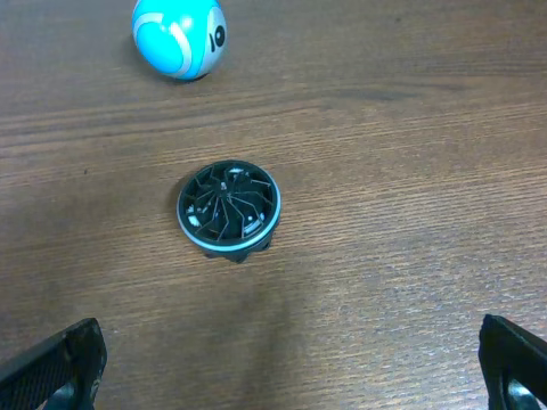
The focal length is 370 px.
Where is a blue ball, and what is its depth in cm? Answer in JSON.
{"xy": [179, 26], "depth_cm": 21.9}
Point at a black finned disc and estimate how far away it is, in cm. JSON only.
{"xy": [228, 211], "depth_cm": 18.4}
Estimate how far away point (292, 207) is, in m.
0.211
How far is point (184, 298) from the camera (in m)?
0.186
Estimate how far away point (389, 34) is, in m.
0.286
